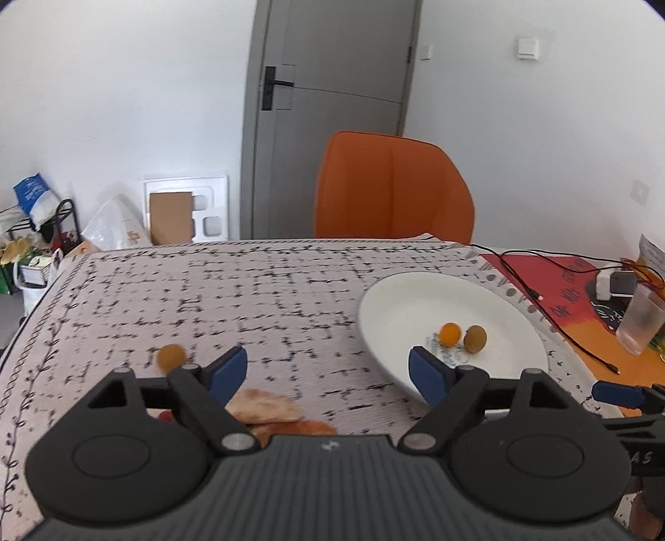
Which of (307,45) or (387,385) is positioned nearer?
(387,385)

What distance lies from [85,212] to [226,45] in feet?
3.872

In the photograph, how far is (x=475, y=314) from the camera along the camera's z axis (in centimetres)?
33.7

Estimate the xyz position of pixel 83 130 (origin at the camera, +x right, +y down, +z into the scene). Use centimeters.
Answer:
(-130.6, -78.1, 109.8)

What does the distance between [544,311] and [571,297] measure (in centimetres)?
14.1

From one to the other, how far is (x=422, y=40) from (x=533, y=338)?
171.4 centimetres

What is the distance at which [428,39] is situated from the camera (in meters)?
1.224

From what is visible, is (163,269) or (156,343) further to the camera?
(163,269)

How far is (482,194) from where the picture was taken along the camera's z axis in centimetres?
110.6

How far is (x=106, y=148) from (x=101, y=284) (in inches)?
56.23

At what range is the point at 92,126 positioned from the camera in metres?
1.111

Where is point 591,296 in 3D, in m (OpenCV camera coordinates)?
(0.542, 0.039, 0.471)

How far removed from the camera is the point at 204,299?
0.326 m

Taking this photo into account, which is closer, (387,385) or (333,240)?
(387,385)

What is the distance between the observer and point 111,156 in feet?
4.060

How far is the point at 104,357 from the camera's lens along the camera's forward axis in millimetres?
228

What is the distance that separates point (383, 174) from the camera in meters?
0.756

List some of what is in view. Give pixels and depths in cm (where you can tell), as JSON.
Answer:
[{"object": "small orange fruit", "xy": [450, 333], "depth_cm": 29.5}, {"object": "loose brownish-orange fruit", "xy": [170, 357], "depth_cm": 22.5}, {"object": "orange chair", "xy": [392, 187], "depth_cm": 78.7}, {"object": "white plate", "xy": [399, 299], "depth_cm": 33.7}, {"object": "brown round fruit", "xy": [475, 338], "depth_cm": 28.5}, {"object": "clear glass", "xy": [638, 318]}]
